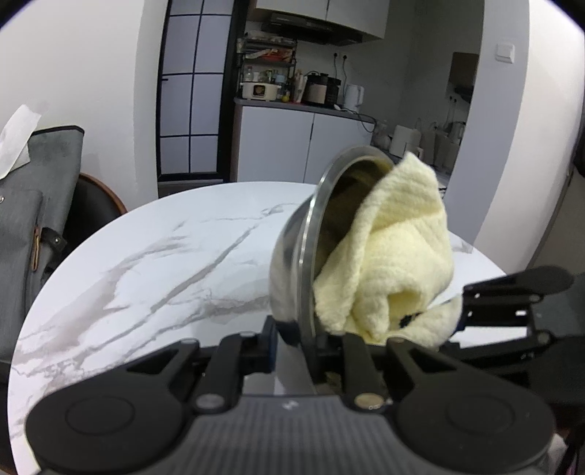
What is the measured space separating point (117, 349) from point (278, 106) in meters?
1.720

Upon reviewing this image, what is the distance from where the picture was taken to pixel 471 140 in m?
0.856

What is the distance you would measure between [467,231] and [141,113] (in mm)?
1188

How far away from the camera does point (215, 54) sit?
1.592 metres

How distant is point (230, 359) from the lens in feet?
0.273

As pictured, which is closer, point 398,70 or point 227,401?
point 227,401

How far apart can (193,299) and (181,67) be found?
2.183 meters

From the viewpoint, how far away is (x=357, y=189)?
0.562 ft

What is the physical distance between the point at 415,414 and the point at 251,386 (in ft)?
0.405

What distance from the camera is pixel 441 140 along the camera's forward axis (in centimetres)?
180.2

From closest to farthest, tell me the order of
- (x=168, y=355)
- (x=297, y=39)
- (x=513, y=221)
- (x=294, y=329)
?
(x=168, y=355) < (x=294, y=329) < (x=513, y=221) < (x=297, y=39)

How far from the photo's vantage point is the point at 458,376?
0.199 ft

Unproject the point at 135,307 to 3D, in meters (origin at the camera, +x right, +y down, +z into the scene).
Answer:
(-0.120, 0.037, 0.185)

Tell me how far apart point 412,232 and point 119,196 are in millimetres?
562

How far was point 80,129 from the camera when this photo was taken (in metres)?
0.318

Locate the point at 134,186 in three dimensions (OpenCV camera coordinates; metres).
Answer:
(-0.325, -0.156, 0.488)

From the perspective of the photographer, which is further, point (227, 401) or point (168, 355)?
point (168, 355)

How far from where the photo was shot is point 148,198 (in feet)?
2.012

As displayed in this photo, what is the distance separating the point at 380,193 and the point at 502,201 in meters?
1.077

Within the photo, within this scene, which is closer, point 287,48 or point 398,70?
point 287,48

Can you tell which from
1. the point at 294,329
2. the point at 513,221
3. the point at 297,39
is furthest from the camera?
the point at 297,39

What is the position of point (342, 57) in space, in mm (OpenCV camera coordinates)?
(449, -1704, 1779)

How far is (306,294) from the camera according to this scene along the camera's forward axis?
0.357 ft
